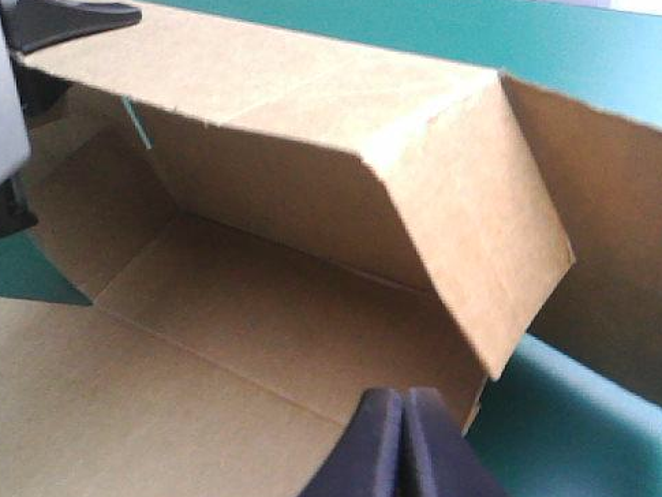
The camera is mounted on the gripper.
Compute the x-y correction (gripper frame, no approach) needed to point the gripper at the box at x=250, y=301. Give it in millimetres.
97 to the left and 111 down

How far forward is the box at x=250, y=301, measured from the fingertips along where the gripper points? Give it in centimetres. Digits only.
30.5

